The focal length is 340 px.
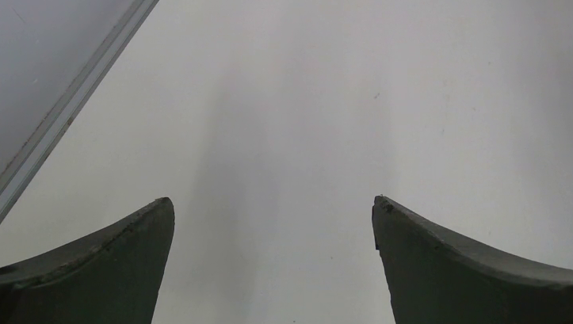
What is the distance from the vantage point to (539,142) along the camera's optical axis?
0.920 ft

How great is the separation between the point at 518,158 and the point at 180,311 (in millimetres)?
273

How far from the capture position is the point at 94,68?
0.33 meters

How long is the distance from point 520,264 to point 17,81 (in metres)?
0.36

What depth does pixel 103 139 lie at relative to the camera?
269mm

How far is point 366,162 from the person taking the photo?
265mm

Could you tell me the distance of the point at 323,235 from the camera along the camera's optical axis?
23.3 centimetres

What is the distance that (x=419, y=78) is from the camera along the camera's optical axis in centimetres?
31.4

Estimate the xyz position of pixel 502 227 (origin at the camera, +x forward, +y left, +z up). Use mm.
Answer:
(240, -151, -46)

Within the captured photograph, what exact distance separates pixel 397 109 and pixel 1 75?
0.33 meters

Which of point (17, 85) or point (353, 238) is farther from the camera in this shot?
point (17, 85)

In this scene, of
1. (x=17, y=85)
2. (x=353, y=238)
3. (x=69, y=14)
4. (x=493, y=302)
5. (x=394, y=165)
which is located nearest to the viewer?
(x=493, y=302)

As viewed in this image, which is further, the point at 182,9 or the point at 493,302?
the point at 182,9

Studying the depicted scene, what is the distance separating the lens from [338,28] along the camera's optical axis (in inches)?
13.71

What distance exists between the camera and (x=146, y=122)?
0.913ft

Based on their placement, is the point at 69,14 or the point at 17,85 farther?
the point at 69,14

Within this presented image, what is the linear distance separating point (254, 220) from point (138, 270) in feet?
0.43

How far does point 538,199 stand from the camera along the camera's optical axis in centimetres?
25.3

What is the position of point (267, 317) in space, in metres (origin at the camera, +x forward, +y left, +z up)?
(0.204, 0.012, -0.094)

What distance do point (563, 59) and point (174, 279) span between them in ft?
1.31

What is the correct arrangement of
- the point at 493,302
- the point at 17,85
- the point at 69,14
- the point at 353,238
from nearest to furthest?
the point at 493,302 → the point at 353,238 → the point at 17,85 → the point at 69,14

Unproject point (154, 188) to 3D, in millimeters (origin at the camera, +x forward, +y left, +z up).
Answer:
(247, 98, -19)

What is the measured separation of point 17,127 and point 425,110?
1.173ft
